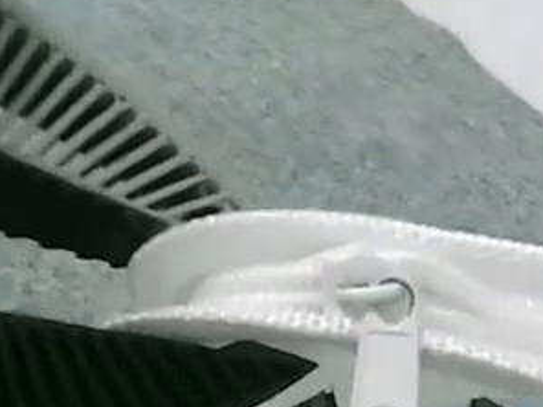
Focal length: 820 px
How far does pixel (217, 255) lie from the point of view of this shot?
Answer:
6.0 in
In terms of depth, which comes first from the camera: pixel (222, 340) or pixel (424, 167)?
Answer:
pixel (222, 340)
quick q: pixel (470, 24) under 40 in from the cam?
Answer:
yes
Estimate the distance that separates pixel (470, 24) and pixel (222, 340).
Answer:
17.2 in
